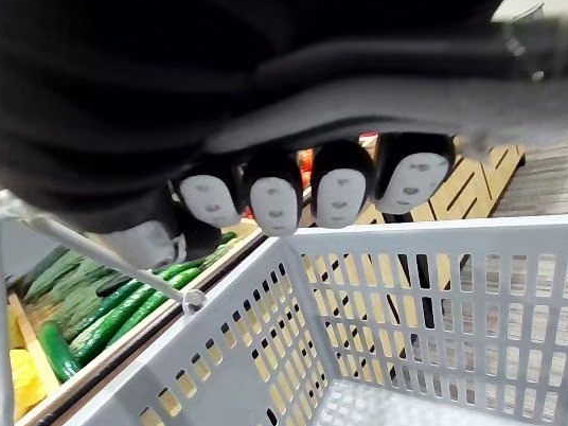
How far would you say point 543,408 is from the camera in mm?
251

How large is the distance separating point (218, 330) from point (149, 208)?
190 mm

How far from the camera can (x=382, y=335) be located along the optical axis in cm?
32.7

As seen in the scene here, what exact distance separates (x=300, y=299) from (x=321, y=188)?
26.3cm

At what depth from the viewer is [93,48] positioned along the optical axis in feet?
0.152

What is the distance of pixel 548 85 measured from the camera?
2.11 inches

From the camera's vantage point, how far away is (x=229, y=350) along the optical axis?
0.818ft

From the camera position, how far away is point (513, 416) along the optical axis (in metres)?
0.267

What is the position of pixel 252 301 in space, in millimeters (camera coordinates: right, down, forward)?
(-27, 77, 273)

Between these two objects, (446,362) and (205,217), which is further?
(446,362)

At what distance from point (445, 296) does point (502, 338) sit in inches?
1.93

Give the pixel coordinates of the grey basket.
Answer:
(450,327)

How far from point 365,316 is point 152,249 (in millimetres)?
274

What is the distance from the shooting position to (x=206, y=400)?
8.92 inches

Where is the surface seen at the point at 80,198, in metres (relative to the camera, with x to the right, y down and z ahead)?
(-0.043, -0.003, 0.067)

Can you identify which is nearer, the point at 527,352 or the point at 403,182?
the point at 403,182

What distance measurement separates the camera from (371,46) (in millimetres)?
56
